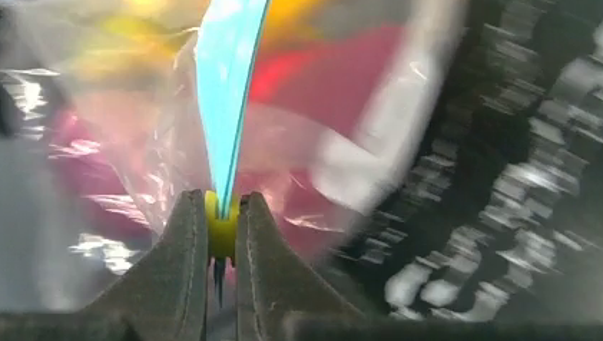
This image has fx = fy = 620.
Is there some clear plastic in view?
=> Yes, there is crinkled clear plastic behind the gripper.
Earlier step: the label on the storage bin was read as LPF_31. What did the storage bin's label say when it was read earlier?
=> LPF_31
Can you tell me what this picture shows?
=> A gripper's dark fingers hold a light blue strip-like object with a yellow part, in front of blurry clear plastic with pink, red and yellow colours and a shiny dark surface.
What's the length of the vector from the point at column 59, row 334 to the bag located at column 426, row 33? Give it in cm. Format: JSON
=> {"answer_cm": 30.5}
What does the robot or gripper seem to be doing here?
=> Gripping a light blue item
depth of the bag located at column 426, row 33
Give it in cm. Format: JSON
=> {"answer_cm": 31.8}
How far into the scene is the point at column 550, row 314, counting from the camera? Give it in cm. Format: JSON
=> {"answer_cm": 28.5}
Distance of the point at column 373, row 205 from the lens? Give it in cm. Format: JSON
=> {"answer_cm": 34.2}
